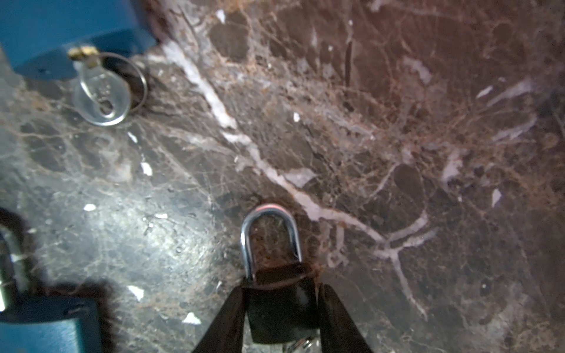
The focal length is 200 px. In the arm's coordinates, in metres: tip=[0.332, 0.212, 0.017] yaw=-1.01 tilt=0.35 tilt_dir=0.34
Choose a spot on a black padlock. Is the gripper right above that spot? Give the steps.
Black padlock: at (279, 305)
Where the gripper would land: (277, 296)
Offset right in the picture ≈ 0.000 m
Offset up in the picture ≈ 0.002 m
Picture right, in the arm's axes = (cos(yaw), sin(yaw)) = (cos(-1.01), sin(-1.01)) = (0.532, -0.847)
Picture up, in the arm's axes = (-sin(yaw), cos(yaw)) = (0.847, 0.532)
Move = offset right × picture right + offset up × picture up = 0.000 × (0.532, -0.847) + 0.002 × (0.847, 0.532) = (0.002, 0.001) m
Goal = tip + move = (0.332, 0.212) + (0.002, 0.001) = (0.334, 0.213) m
Length of the move = √(0.002² + 0.001²) = 0.002 m
Lined up (within 0.02 m)? 0.002 < 0.02, so yes
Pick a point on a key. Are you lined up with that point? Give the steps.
Key: at (101, 91)
Where the gripper would land: (277, 296)
Offset right in the picture ≈ -0.062 m
Offset up in the picture ≈ 0.083 m
Picture right, in the arm's axes = (cos(yaw), sin(yaw)) = (cos(-1.01), sin(-1.01)) = (0.532, -0.847)
Picture up, in the arm's axes = (-sin(yaw), cos(yaw)) = (0.847, 0.532)
Move = offset right × picture right + offset up × picture up = -0.062 × (0.532, -0.847) + 0.083 × (0.847, 0.532) = (0.037, 0.097) m
Goal = tip + move = (0.332, 0.212) + (0.037, 0.097) = (0.369, 0.309) m
Length of the move = √(0.037² + 0.097²) = 0.104 m
Lined up (within 0.02 m)? 0.104 ≥ 0.02, so no
